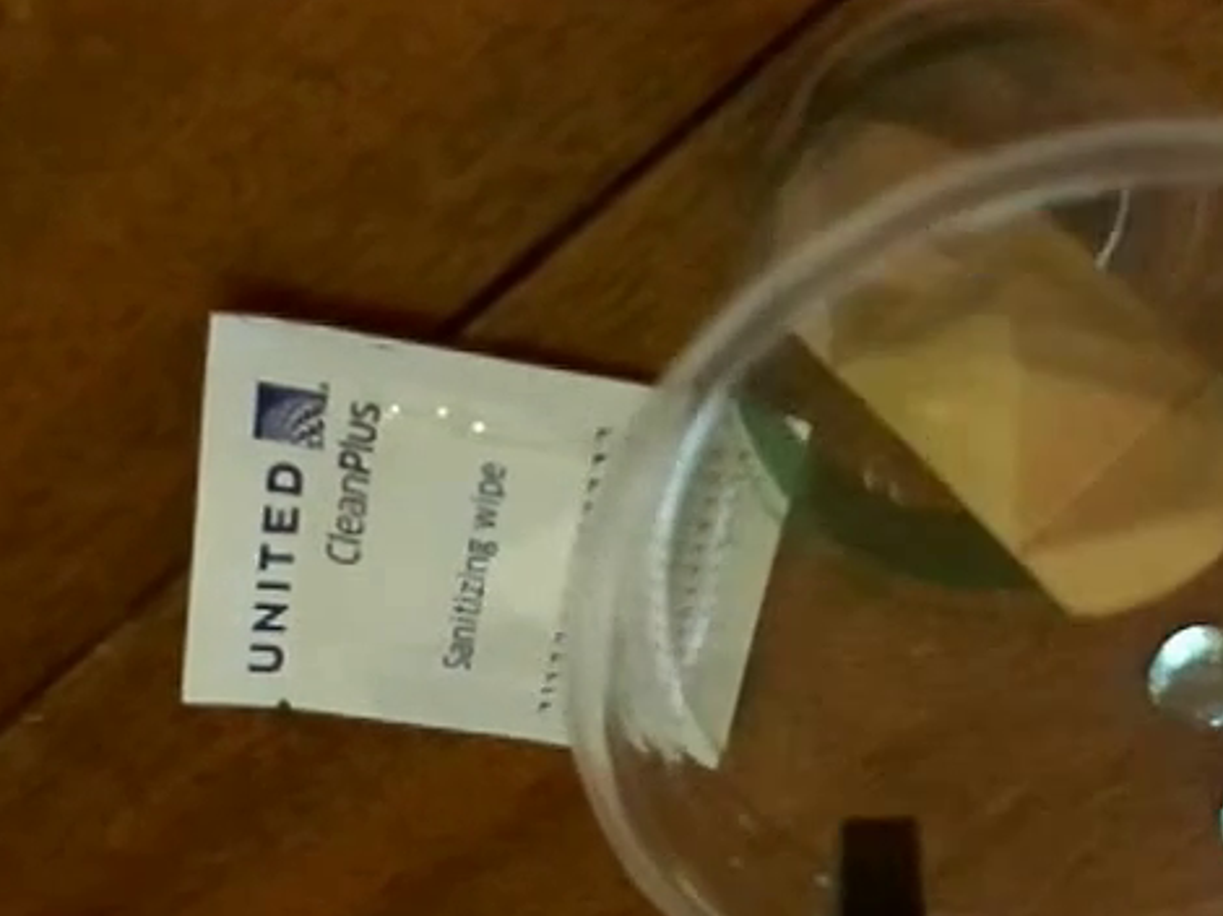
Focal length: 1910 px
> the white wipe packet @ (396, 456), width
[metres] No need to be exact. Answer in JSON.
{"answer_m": 0.05}
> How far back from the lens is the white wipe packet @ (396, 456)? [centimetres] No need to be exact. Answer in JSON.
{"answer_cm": 26}
